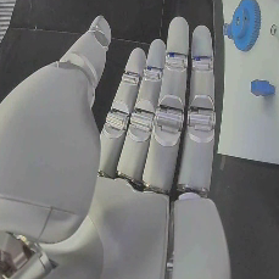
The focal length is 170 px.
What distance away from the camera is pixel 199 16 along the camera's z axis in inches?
26.38

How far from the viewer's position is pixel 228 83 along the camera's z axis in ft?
0.867

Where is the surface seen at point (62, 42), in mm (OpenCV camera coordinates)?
(-394, -409, 741)

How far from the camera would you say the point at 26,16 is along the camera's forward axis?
74.1cm

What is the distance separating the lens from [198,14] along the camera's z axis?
2.199 ft

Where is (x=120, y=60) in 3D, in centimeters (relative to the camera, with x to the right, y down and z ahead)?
(-8.1, -28.7, 72.2)

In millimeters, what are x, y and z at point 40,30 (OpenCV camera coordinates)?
(-556, -494, 745)

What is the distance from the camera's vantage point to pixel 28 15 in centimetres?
73.9

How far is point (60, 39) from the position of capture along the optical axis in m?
0.741

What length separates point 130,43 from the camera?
2.349 feet

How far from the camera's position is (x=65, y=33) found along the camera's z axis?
2.419 feet

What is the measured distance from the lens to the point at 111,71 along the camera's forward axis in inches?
28.44
